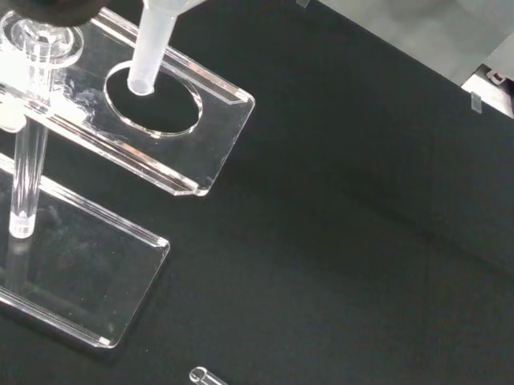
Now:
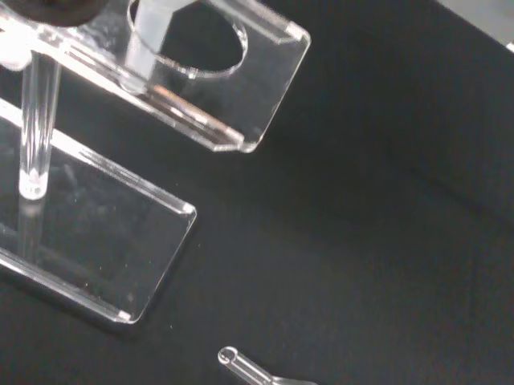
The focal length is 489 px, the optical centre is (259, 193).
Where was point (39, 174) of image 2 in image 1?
[28, 215]
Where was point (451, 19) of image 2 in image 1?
[405, 63]
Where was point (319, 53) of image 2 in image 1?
[282, 98]
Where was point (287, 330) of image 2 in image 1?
[253, 351]
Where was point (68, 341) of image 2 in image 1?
[53, 365]
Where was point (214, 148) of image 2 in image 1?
[175, 193]
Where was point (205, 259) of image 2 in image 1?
[178, 288]
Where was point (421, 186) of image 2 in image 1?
[377, 216]
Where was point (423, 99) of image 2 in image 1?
[378, 137]
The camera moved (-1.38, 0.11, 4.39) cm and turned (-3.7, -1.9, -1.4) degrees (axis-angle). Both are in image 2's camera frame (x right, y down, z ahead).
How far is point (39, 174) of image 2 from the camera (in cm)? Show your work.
Match in image 1: (28, 215)
Lens distortion: small
Corrected for the turn = (28, 215) rotated by (3.7, 1.9, 1.4) degrees = (48, 178)
Shift in x = 48 - 39 = 9 px, too small to triangulate
Estimated depth ~ 29.6 cm
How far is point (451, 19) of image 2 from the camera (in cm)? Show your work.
Match in image 1: (405, 63)
Lens distortion: small
Corrected for the turn = (405, 63) rotated by (3.7, 1.9, 1.4) degrees = (430, 31)
Shift in x = 430 - 451 = -21 px
Pixels from centre = 430 - 259 = 171 px
Depth = (focal length * move right - pixels from centre * move ahead) / shift = (489 * (-1.38) - 171 * 4.39) / (-21) = (-674.82 - 750.69) / (-21) = -1425.51 / (-21) = 67.9 cm
